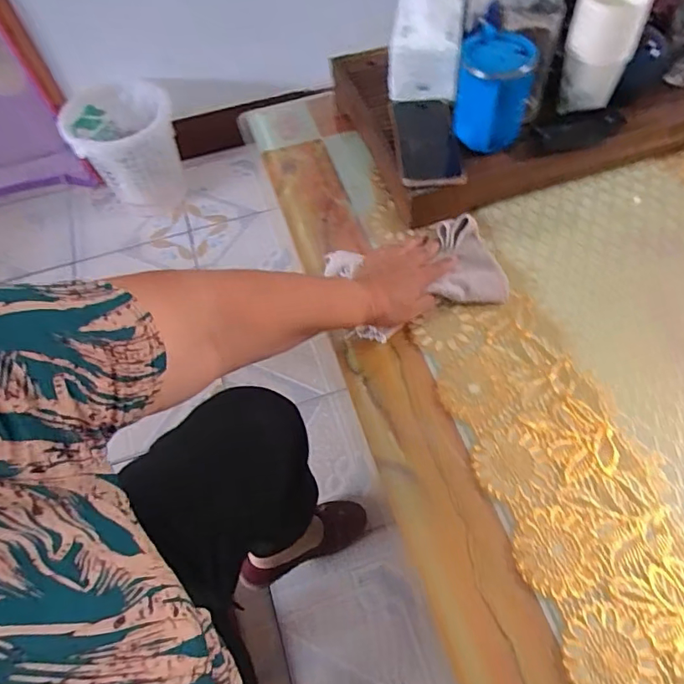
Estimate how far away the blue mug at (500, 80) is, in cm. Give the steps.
Opposite edges: (503, 29), (480, 154)
True size ≈ 15.4 cm
Apparent size = √((503 − 480)² + (154 − 29)²) = 127 px
Focal length ≈ 490 px
Depth = focal length × true size / apparent size = 490 × 15.4 / 127 = 59.4 cm
